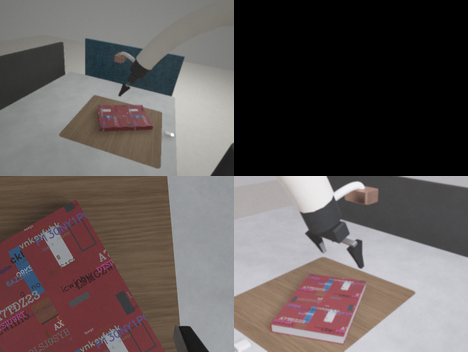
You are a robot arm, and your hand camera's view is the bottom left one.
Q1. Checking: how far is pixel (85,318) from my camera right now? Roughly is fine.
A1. about 203 mm

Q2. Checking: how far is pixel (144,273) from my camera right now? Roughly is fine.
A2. about 224 mm

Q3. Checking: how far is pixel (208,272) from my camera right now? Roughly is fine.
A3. about 226 mm

